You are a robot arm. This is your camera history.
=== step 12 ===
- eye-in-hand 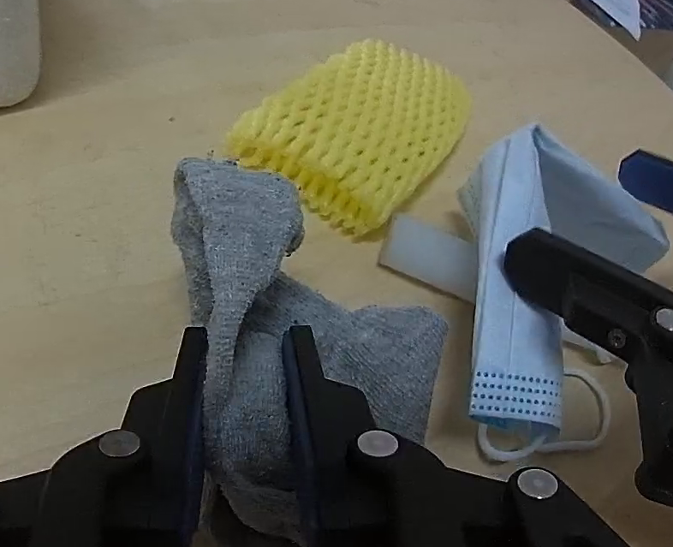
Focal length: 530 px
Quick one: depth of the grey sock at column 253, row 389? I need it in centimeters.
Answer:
11.0 centimeters
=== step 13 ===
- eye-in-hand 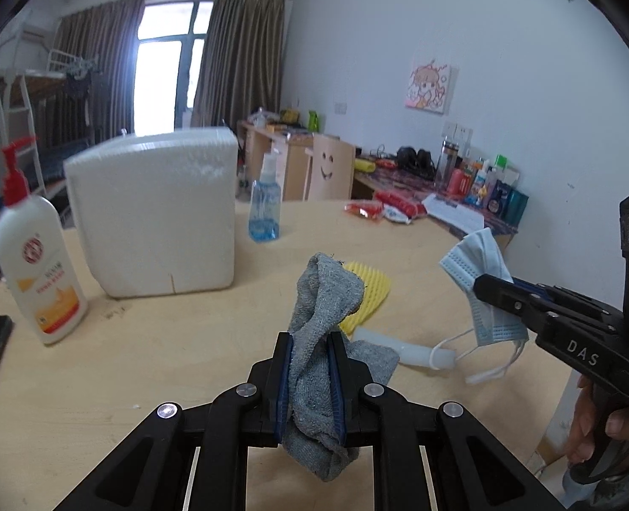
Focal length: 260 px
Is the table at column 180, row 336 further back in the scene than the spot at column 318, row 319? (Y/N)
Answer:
Y
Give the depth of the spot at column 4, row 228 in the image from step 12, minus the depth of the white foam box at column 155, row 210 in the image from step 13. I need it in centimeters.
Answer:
-6.1 centimeters
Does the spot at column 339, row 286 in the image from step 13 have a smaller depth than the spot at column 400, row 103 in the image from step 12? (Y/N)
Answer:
Y
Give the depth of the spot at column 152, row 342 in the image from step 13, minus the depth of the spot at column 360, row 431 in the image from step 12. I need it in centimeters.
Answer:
10.8 centimeters
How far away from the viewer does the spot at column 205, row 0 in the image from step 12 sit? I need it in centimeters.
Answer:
25.5 centimeters
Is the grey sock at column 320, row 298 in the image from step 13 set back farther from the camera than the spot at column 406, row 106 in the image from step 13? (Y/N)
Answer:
N
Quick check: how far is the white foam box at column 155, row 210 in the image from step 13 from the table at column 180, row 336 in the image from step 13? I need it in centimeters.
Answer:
11.8 centimeters
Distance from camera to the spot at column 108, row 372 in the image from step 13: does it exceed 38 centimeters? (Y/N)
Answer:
N
